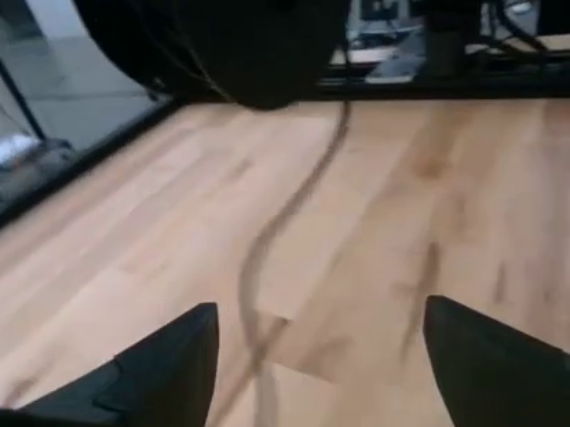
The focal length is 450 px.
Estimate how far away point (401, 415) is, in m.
0.206
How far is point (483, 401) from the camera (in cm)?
8.0
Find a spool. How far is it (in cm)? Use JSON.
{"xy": [241, 44], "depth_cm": 9.9}
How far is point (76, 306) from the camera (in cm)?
33.1
